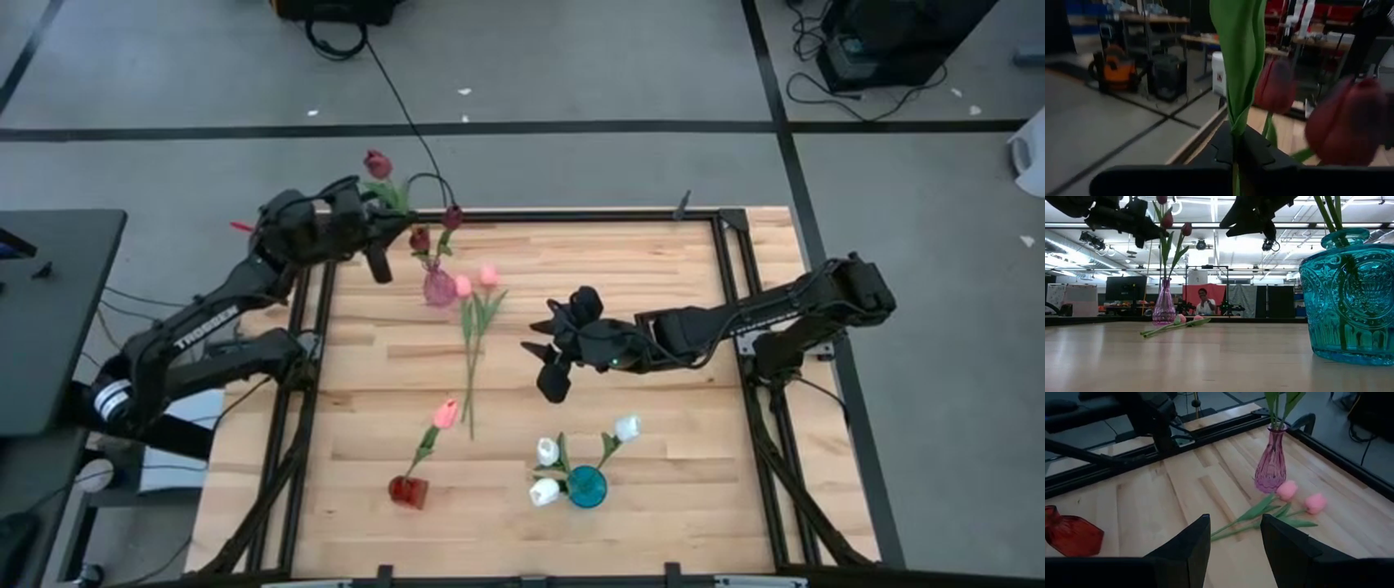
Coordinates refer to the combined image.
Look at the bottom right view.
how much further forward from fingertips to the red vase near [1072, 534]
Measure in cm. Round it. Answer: 16 cm.
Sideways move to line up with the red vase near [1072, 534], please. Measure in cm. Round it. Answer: Left by 27 cm.
